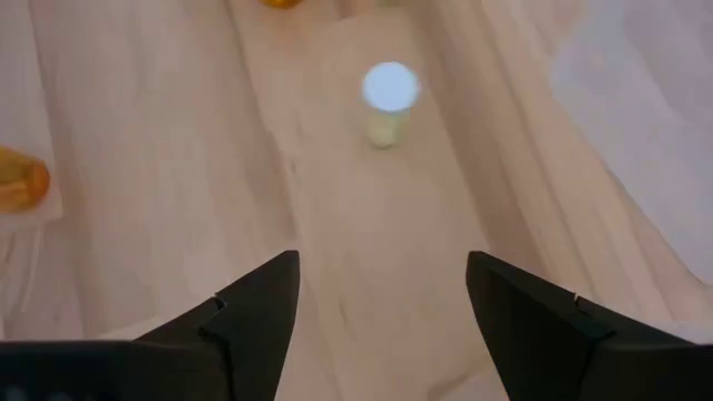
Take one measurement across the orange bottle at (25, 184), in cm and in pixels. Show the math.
True size ≈ 3.5 cm
Edges: (25, 154), (25, 209)
Size in pixels = 209 − 154 = 55 px
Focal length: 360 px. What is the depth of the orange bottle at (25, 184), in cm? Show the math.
Depth = focal length × true size / size in pixels = 360 × 3.5 / 55 = 22.9 cm
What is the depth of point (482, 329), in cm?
9.7
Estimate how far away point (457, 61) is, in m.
0.243
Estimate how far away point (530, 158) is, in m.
0.230
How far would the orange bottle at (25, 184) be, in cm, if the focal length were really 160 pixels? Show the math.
Depth = focal length × true size / size in pixels = 160 × 3.5 / 55 = 10.2 cm
